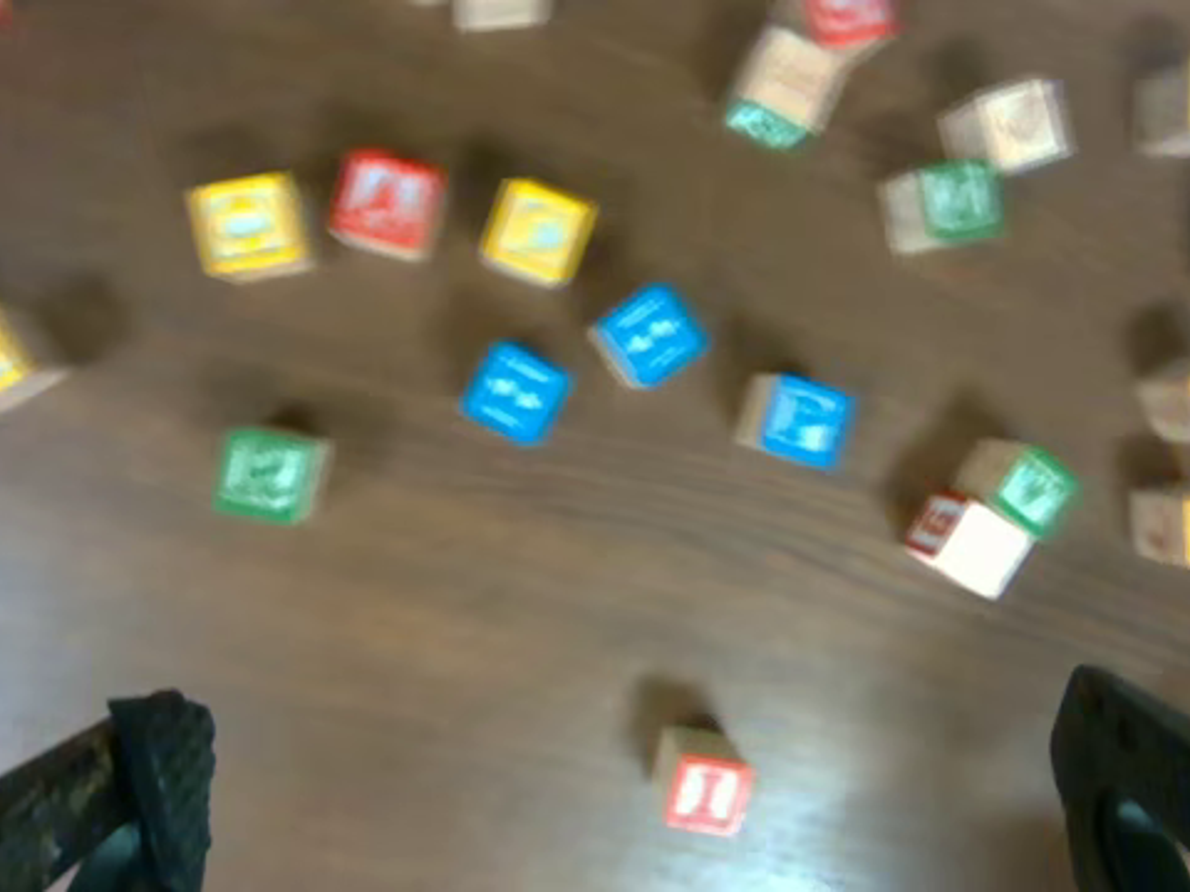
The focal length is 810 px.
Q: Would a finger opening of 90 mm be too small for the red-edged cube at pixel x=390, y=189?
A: no
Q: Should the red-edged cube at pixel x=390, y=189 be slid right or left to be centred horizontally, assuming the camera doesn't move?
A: right
